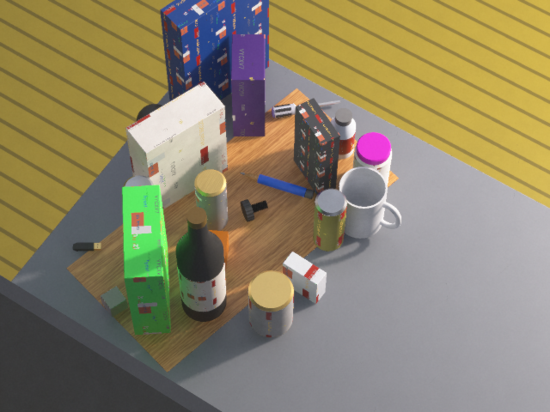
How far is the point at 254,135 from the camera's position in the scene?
8.540ft

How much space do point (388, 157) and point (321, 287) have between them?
0.25 meters

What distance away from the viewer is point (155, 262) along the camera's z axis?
2.24m

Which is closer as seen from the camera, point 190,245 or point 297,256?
point 190,245

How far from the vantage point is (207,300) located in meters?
2.36

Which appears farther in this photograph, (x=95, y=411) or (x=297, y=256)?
(x=297, y=256)

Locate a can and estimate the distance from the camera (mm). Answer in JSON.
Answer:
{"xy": [329, 220], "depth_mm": 2391}

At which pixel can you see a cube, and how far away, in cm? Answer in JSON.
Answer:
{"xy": [113, 301], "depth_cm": 241.0}

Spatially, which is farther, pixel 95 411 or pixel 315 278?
pixel 315 278

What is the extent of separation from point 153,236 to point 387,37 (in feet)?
4.54

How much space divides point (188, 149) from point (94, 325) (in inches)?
13.21

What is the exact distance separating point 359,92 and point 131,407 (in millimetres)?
1662

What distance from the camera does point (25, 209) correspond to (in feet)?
10.66

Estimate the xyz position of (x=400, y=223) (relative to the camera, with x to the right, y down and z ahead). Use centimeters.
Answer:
(21.3, 3.0, 245.6)

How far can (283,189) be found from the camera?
254.2cm

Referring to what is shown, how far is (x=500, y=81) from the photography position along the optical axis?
342.7 centimetres

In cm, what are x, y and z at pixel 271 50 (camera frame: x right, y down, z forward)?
(-0.9, -37.5, 346.9)

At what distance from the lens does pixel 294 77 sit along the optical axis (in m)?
2.67

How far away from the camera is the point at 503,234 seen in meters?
2.51
